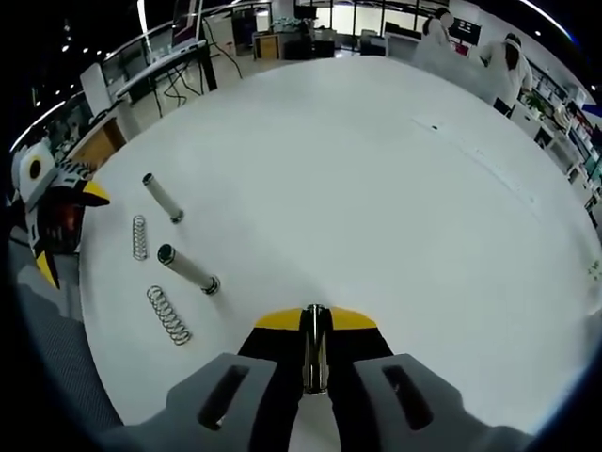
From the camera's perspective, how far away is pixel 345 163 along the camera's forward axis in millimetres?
206

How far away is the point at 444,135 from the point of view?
0.838 feet

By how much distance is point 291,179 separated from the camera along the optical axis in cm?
19.5

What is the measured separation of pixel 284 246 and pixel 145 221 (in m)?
0.170

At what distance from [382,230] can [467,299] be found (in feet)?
0.330

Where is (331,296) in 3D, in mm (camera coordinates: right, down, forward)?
(16, 51, 131)

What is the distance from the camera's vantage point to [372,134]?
24.1 cm

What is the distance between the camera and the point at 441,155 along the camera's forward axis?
22.0 centimetres

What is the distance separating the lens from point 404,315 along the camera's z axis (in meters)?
0.118

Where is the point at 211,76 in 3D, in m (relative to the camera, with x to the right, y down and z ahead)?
(-0.370, -0.553, 0.539)

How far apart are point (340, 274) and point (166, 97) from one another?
1082mm

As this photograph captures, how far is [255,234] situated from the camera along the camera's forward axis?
0.527 feet

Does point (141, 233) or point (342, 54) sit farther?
point (342, 54)

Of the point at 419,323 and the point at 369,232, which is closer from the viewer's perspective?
the point at 419,323

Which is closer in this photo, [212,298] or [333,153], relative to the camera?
[212,298]

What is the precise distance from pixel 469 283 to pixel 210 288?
213 millimetres

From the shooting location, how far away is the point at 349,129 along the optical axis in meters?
0.248

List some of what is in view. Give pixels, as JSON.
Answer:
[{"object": "metal pin", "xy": [315, 367]}]
